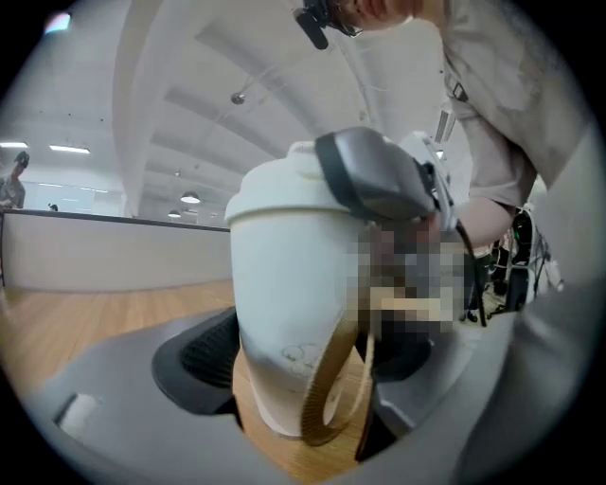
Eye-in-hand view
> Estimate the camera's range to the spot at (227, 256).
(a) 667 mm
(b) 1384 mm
(a)
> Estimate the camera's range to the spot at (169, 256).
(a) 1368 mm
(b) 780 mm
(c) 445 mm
(c)
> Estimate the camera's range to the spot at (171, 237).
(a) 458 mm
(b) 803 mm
(a)
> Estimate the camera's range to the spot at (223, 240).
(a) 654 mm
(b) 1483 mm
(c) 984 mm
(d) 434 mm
(a)
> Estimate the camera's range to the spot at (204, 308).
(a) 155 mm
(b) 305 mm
(b)
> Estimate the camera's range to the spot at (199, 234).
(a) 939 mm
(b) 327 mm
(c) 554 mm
(c)
